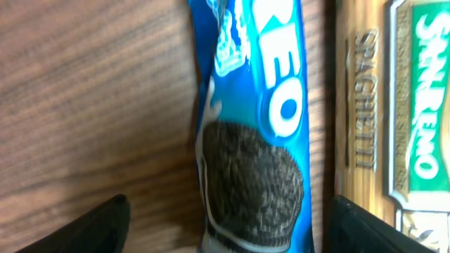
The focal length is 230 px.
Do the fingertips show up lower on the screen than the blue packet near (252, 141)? yes
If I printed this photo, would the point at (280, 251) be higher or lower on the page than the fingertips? lower
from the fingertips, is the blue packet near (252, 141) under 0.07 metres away yes
